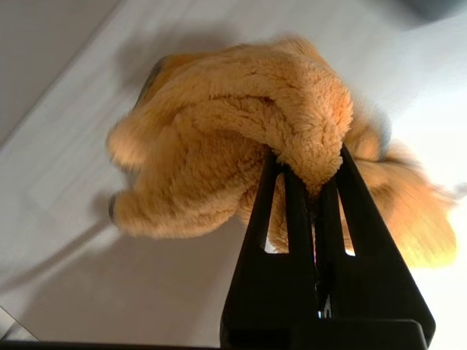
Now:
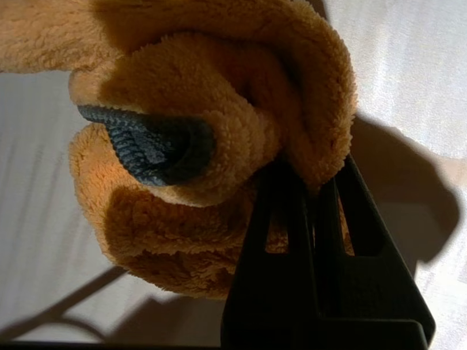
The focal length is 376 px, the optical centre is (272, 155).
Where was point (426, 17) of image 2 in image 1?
out of view
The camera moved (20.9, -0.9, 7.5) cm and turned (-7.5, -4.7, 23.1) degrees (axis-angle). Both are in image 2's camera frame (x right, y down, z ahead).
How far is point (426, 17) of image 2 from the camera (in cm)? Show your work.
Same point in image 1: out of view, so can't triangulate
Depth by eye ≈ 14.1 cm
